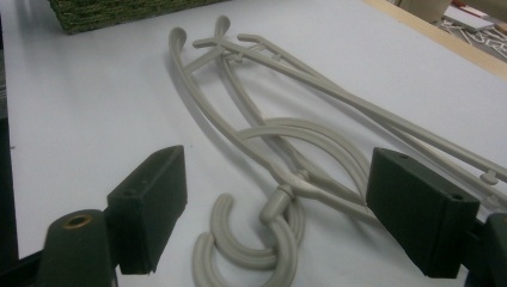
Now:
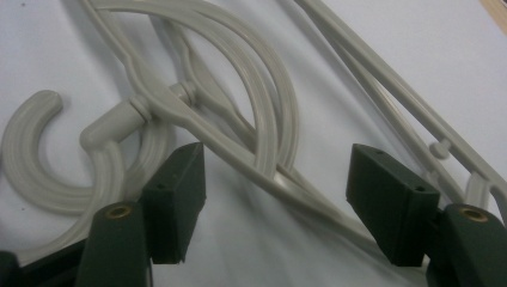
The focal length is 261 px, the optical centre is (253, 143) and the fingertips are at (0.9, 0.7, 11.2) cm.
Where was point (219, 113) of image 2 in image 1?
[326, 185]
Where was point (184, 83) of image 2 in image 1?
[300, 171]
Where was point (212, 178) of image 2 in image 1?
[336, 230]
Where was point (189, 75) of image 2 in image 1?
[301, 165]
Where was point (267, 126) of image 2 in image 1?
[365, 186]
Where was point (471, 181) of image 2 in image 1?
out of view
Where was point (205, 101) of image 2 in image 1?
[315, 179]
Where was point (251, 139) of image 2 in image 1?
[356, 198]
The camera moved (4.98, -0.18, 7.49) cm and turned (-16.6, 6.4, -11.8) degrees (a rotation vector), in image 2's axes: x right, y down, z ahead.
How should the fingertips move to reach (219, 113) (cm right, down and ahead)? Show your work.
In image 1: (326, 185)
Lens distortion: small
With the camera's turn undone = (326, 185) rotated by (16.6, -6.4, 11.8) degrees = (293, 120)
Disparity in x = 293 - 219 = 74 px
Pixels from centre = 293 - 253 = 40 px
Depth = (focal length × move right - pixels from centre × move ahead) / disparity = (261 × 4.98 - 40 × 7.49) / 74 = (1299.78 - 299.6) / 74 = 1000.18 / 74 = 13.5 cm
Right of the camera = (x - centre x) × depth / focal length = (219 - 253) × 13.5 / 261 = -1.8 cm
Down from the camera = (y - centre y) × depth / focal length = (113 - 143) × 13.5 / 261 = -1.6 cm
Offset = (right, down, depth) - fingertips = (-1.8, -1.6, 13.5) - (0.9, 0.7, 11.2) = (-2.7, -2.3, 2.3) cm
Would closing now pinch that exact spot? no
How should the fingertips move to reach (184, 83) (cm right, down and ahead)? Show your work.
In image 1: (300, 171)
Lens distortion: small
With the camera's turn undone = (300, 171) rotated by (16.6, -6.4, 11.8) degrees = (272, 101)
Disparity in x = 272 - 184 = 88 px
Pixels from centre = 272 - 253 = 19 px
Depth = (focal length × move right - pixels from centre × move ahead) / disparity = (261 × 4.98 - 19 × 7.49) / 88 = (1299.78 - 142.31) / 88 = 1157.47 / 88 = 13.2 cm
Right of the camera = (x - centre x) × depth / focal length = (184 - 253) × 13.2 / 261 = -3.5 cm
Down from the camera = (y - centre y) × depth / focal length = (83 - 143) × 13.2 / 261 = -3.0 cm
Offset = (right, down, depth) - fingertips = (-3.5, -3.0, 13.2) - (0.9, 0.7, 11.2) = (-4.4, -3.7, 2.0) cm
Would closing now pinch that exact spot? no
